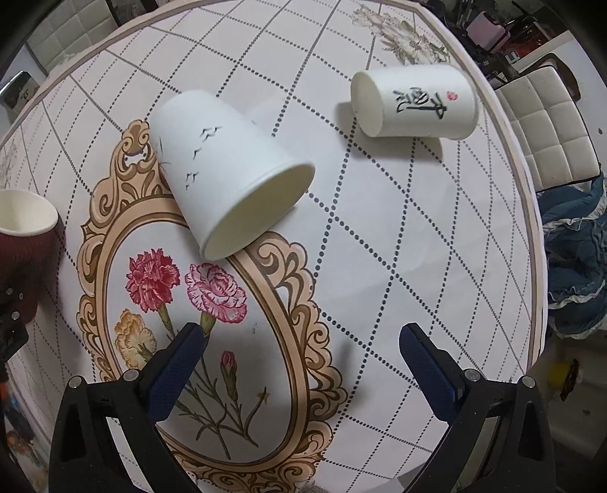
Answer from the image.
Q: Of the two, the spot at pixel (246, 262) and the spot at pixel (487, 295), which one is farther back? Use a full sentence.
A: Of the spot at pixel (246, 262) and the spot at pixel (487, 295), the one with the larger depth is the spot at pixel (487, 295).
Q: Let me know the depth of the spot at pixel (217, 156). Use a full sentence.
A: The camera sees the spot at pixel (217, 156) at a depth of 8.8 centimeters.
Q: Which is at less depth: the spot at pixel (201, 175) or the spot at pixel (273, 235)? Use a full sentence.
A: For the spot at pixel (201, 175) versus the spot at pixel (273, 235), closer to the camera is the spot at pixel (201, 175).
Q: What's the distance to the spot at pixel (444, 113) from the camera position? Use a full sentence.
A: The depth of the spot at pixel (444, 113) is 12.1 centimeters.
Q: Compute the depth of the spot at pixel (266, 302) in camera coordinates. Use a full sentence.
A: The camera depth at the spot at pixel (266, 302) is 15.5 centimeters.
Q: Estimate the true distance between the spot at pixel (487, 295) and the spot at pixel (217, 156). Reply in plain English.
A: Straight-line distance, the spot at pixel (487, 295) to the spot at pixel (217, 156): 26.6 centimeters.
